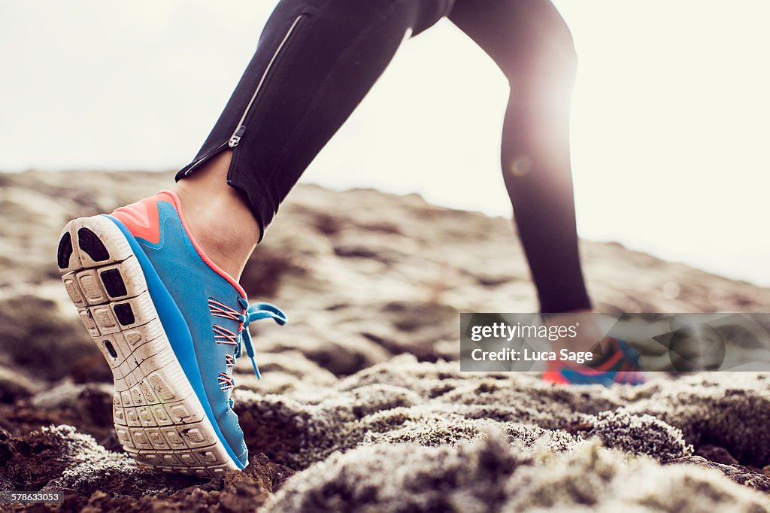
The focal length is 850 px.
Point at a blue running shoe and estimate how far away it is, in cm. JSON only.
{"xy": [163, 334], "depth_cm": 69.9}
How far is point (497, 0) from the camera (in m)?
0.944
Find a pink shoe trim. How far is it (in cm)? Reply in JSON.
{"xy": [198, 247], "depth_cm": 72.2}
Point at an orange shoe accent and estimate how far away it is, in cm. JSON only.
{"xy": [141, 219], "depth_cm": 71.5}
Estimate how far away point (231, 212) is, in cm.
72.4
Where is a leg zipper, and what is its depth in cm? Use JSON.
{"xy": [249, 106], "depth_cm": 72.7}
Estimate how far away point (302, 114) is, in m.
0.726
